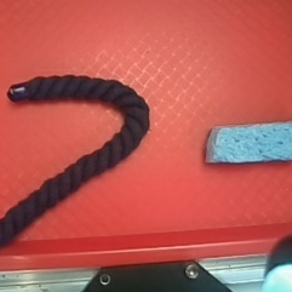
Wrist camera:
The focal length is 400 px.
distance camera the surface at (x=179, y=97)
12 in
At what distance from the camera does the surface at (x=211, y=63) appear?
12 in
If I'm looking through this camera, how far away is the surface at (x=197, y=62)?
12 in
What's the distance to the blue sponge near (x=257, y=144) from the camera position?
11 in
